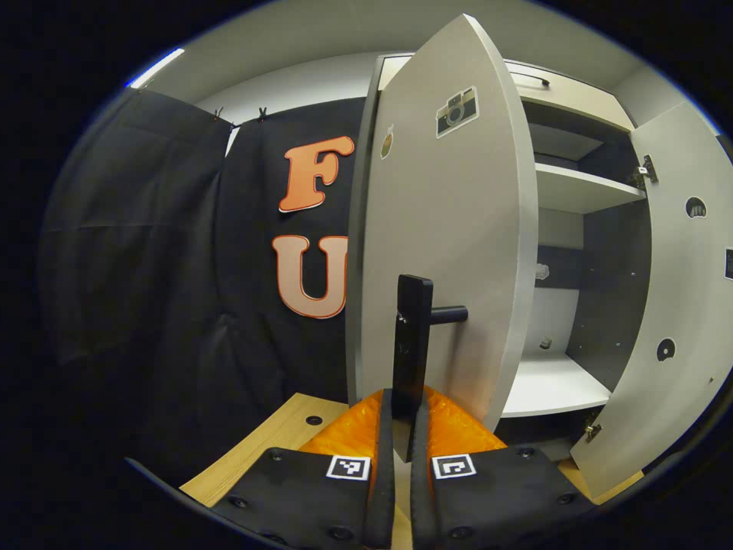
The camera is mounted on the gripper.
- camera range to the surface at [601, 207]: 330mm.
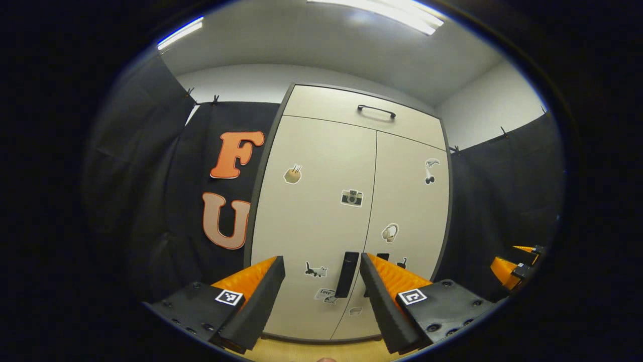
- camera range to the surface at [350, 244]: 328mm.
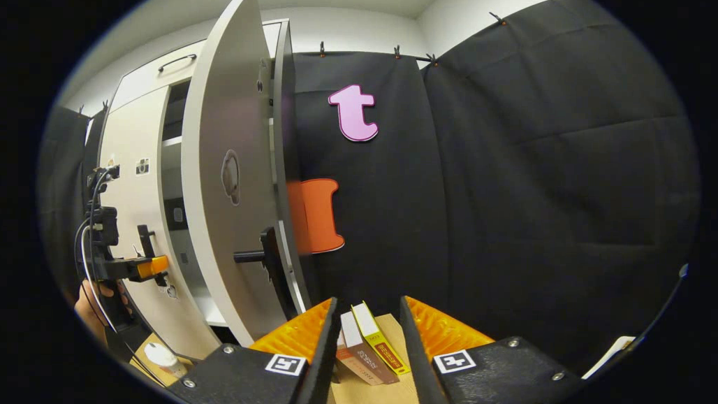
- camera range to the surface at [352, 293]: 344mm.
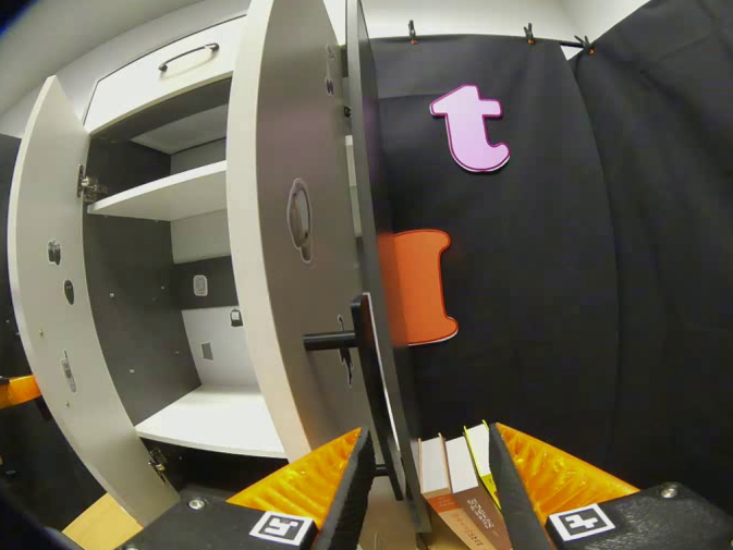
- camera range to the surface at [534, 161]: 311mm.
